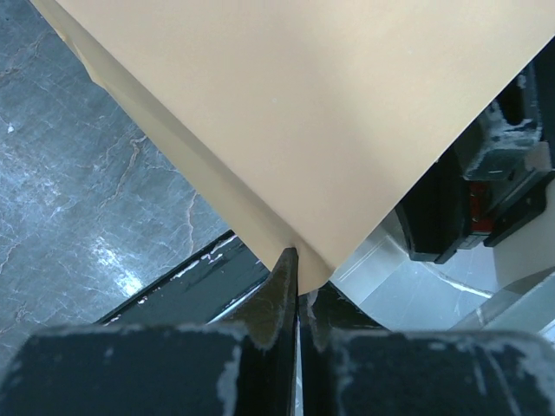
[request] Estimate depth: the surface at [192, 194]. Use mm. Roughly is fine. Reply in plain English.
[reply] About 340mm from the camera.
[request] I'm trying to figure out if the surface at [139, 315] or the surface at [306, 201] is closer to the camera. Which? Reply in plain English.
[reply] The surface at [306, 201] is in front.
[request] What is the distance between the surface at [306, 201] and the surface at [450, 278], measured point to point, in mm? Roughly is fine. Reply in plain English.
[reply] About 463mm.
